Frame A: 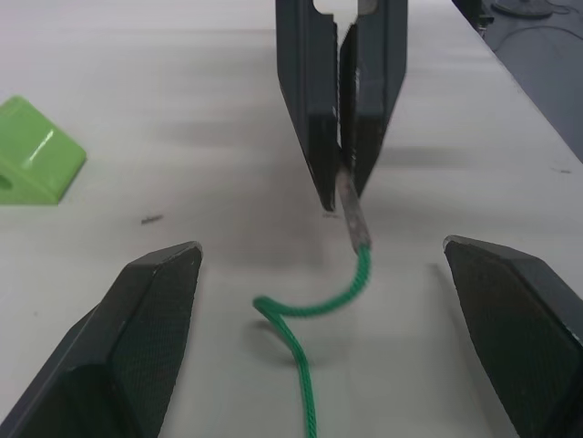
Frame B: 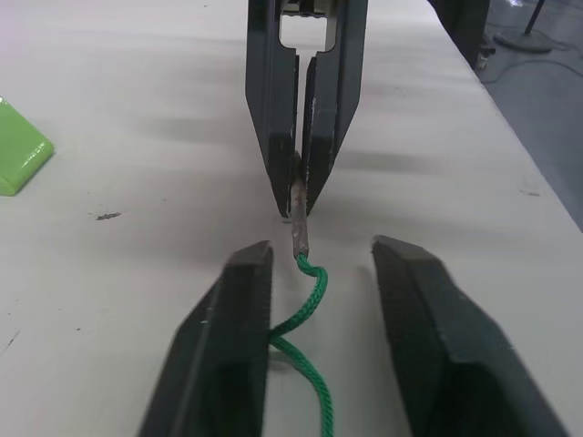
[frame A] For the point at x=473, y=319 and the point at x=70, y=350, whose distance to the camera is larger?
point at x=473, y=319

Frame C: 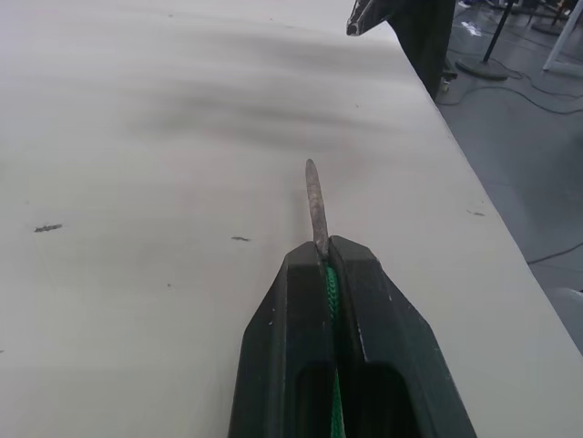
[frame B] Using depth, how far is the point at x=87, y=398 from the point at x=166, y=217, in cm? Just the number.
5.9

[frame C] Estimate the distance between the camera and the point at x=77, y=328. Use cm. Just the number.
9.2

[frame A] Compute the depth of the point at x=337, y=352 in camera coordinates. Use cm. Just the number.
9.3

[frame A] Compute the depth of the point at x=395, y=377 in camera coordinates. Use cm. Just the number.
8.9

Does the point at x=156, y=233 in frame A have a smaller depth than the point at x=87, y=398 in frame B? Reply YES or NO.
NO.

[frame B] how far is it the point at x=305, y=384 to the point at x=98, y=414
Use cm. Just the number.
4.6

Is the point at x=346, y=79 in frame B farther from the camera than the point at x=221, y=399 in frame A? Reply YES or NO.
YES.

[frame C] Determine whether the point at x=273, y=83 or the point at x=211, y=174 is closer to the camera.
point at x=211, y=174

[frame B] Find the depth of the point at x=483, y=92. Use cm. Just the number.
20.6

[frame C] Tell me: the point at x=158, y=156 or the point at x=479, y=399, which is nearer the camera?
point at x=479, y=399

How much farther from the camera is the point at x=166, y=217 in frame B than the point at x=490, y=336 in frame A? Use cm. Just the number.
4.7

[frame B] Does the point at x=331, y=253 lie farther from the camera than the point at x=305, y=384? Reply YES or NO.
YES.

